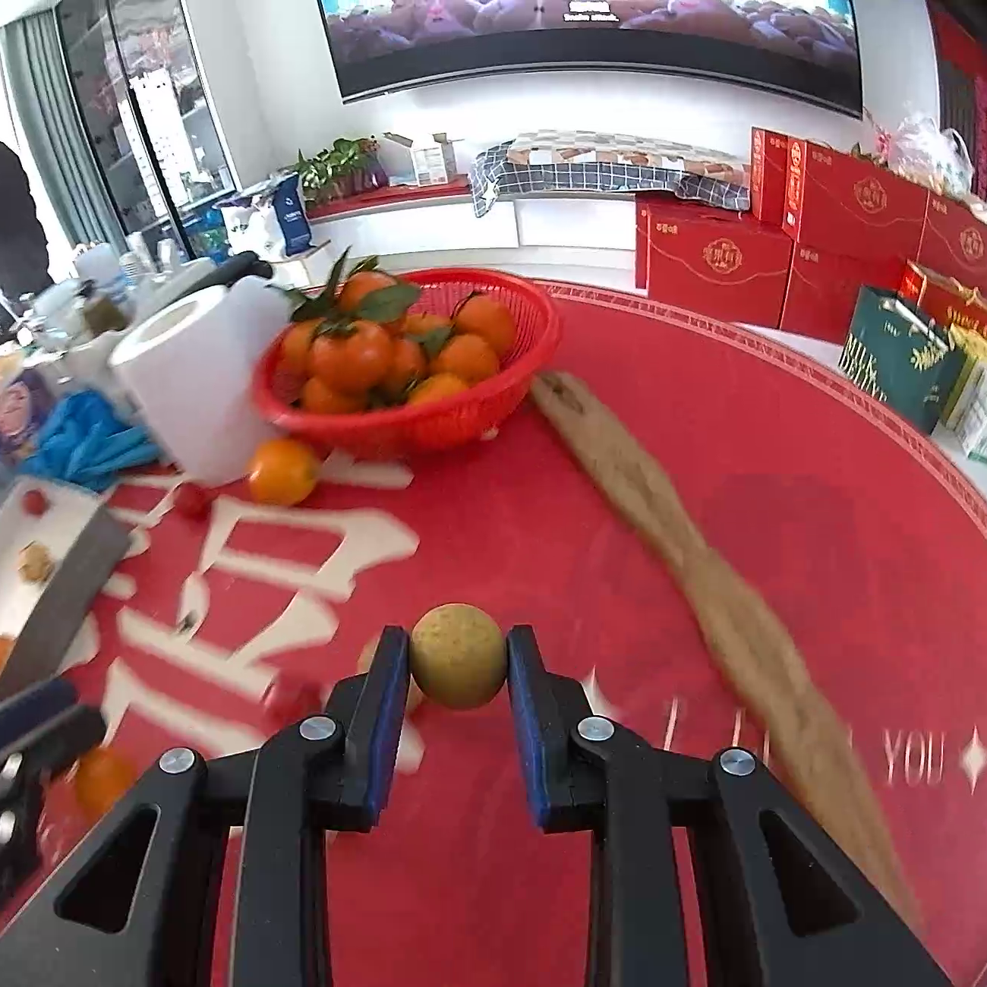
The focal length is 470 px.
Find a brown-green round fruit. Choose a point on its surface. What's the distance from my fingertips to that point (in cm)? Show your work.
Where the fingertips would meet: pixel (461, 646), depth: about 12.9 cm
Brown-green round fruit: pixel (456, 667), depth: about 10.5 cm
Forward = object depth - fingertip depth = 10.5 - 12.9 = -2.4 cm
Right of the fingertips: about -0.1 cm
Down from the fingertips: about -0.2 cm
Total distance = sqrt(forward^2 + right^2 + down^2) = sqrt((-2.4)^2 + (-0.1)^2 + (-0.2)^2) = 2.4 cm
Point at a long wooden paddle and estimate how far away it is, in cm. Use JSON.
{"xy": [680, 562], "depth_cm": 16.9}
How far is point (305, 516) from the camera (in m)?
0.230
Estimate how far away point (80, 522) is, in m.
0.266
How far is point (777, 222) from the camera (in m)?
0.887
